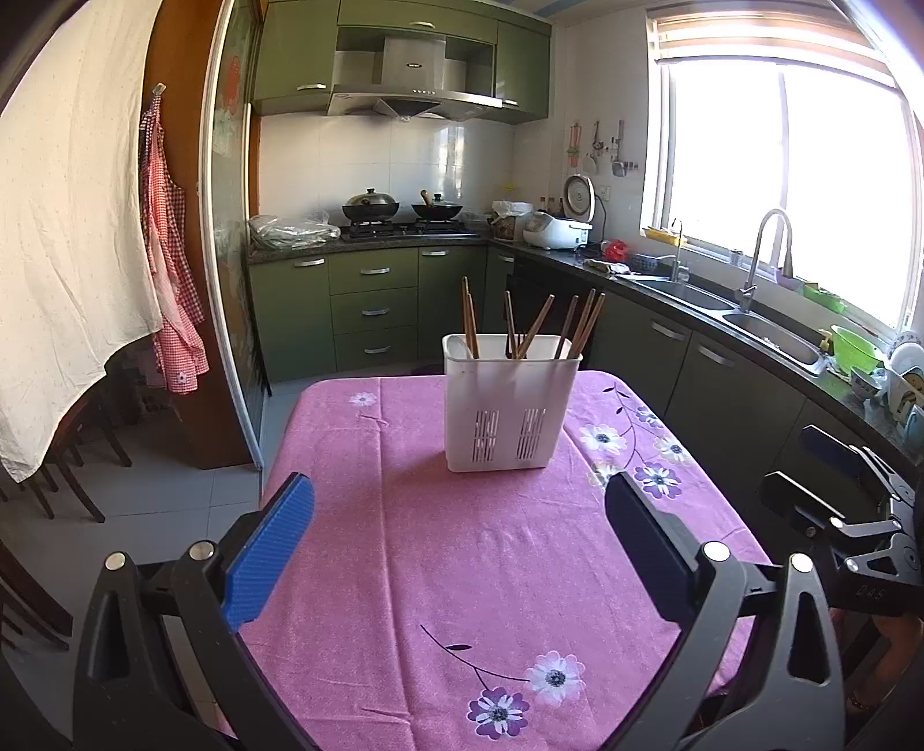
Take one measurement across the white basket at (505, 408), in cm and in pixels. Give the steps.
True span ≈ 13.6 cm
Edge pixels: (445, 403), (567, 401)
Apparent span = sqrt((567 - 445)^2 + (403 - 401)^2) = 122 px
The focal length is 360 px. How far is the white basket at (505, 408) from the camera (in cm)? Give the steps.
Depth = focal length * true span / apparent span = 360 * 13.6 / 122 = 40.1 cm
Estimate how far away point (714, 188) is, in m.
1.170
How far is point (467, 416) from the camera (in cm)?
38.0
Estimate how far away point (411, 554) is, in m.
0.319
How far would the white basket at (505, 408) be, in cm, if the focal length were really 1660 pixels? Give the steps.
Depth = focal length * true span / apparent span = 1660 * 13.6 / 122 = 185.0 cm
